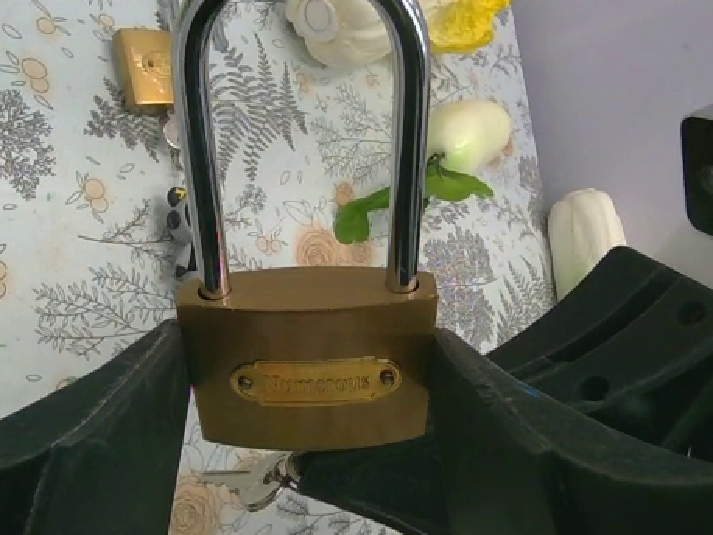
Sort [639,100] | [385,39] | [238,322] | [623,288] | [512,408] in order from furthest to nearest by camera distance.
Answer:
[639,100], [385,39], [623,288], [238,322], [512,408]

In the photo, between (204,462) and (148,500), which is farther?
(204,462)

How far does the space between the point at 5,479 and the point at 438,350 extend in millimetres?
92

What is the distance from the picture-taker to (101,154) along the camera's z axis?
0.287 metres

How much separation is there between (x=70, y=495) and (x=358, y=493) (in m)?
0.102

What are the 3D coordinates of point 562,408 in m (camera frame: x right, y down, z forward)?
(0.032, 0.022, 0.097)

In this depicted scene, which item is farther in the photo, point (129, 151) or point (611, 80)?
point (611, 80)

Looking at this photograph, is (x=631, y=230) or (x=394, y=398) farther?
(x=631, y=230)

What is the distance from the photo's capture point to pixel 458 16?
452 mm

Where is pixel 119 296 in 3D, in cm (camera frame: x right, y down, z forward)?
(-11.2, 1.4, 28.2)

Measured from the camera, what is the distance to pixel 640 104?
2.149ft

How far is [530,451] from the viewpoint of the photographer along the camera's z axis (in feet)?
0.269

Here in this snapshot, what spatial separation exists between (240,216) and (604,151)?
48.0 cm

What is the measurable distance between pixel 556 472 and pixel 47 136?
26.8 cm

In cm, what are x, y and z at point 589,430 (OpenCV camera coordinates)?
(3.3, 2.3, 8.8)

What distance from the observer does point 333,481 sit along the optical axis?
0.162m

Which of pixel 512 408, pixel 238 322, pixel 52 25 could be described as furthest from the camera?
pixel 52 25

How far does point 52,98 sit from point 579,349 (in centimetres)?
24.6

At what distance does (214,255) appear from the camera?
12.5cm

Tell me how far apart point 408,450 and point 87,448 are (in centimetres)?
10.2

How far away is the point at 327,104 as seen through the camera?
42.5cm

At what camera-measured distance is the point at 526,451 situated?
8.3 cm

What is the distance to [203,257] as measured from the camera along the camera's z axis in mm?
125
